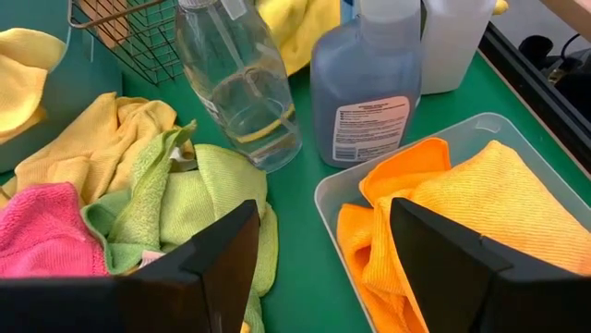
Give the lateral move that would center the gripper on the blue bottle at (364, 92). Reply in plain English. Measured left/right from the fingertips, the blue bottle at (364, 92) sits 4.4 cm to the right.
Determine the axial distance between the fingertips and the blue bottle at (364, 92). Reply in plain English. For the fingertips to be even with the blue bottle at (364, 92), the arm must advance 14.1 cm.
Going by the picture from the wrist, should the gripper shift up or shift down to point at the blue bottle at (364, 92)? Reply in plain English. To line up on the blue bottle at (364, 92), the camera view shows the gripper should go up.
